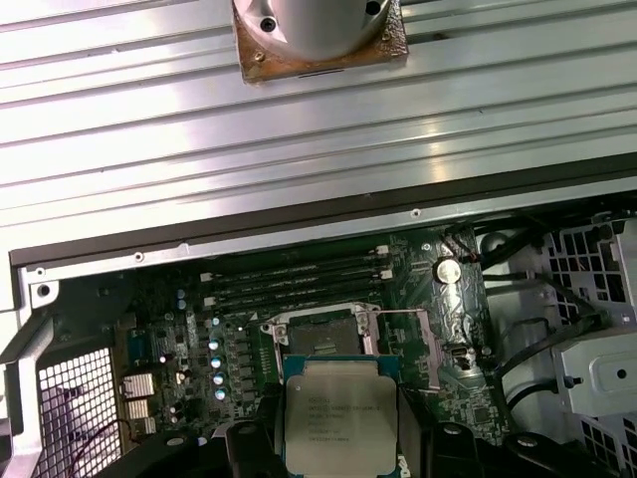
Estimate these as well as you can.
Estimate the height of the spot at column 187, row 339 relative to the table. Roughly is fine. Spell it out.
two centimetres
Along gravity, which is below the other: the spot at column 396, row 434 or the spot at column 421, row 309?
the spot at column 421, row 309
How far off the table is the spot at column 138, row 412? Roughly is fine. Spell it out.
five centimetres
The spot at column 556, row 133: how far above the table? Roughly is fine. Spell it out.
zero centimetres
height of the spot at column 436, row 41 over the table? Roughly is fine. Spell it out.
zero centimetres
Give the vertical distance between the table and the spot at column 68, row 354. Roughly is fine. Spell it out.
ten centimetres
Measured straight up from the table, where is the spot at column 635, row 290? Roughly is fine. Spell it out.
ten centimetres
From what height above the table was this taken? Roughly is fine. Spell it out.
thirty-six centimetres
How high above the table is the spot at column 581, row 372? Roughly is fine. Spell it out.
ten centimetres
